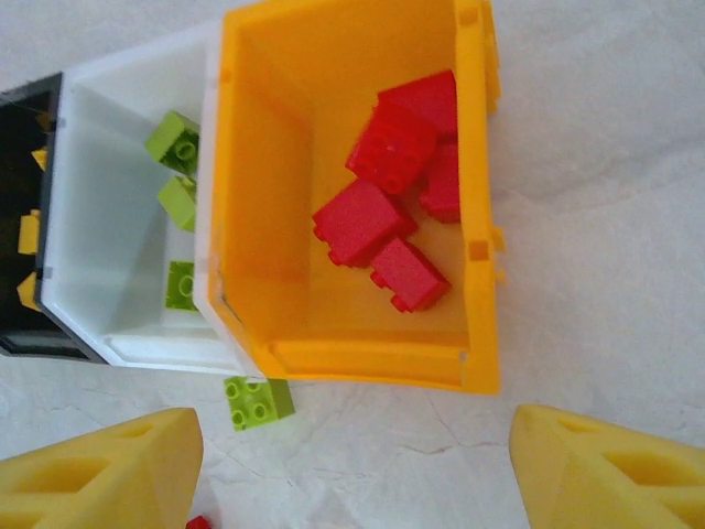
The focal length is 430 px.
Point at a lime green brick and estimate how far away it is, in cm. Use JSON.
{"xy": [177, 195], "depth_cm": 27.0}
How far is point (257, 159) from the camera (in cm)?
21.7
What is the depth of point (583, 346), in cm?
20.2
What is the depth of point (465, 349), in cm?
18.1
